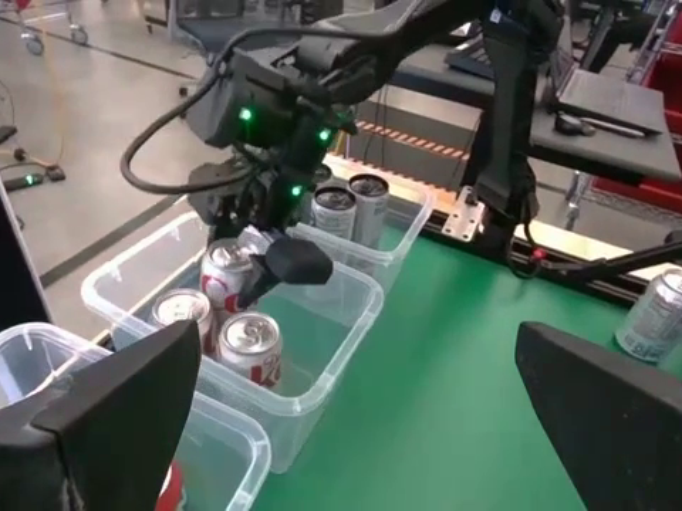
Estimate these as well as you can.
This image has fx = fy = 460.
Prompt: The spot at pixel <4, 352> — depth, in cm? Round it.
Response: 37cm or so.

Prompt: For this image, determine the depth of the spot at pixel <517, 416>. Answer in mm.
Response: 550mm.

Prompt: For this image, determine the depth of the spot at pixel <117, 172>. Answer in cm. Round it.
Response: Close to 245cm.

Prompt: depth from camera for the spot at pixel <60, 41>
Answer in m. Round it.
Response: 3.93m, roughly.

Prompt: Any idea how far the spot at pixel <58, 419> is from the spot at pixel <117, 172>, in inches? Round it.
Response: That's roughly 107in.

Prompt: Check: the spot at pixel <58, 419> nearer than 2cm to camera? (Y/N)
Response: N

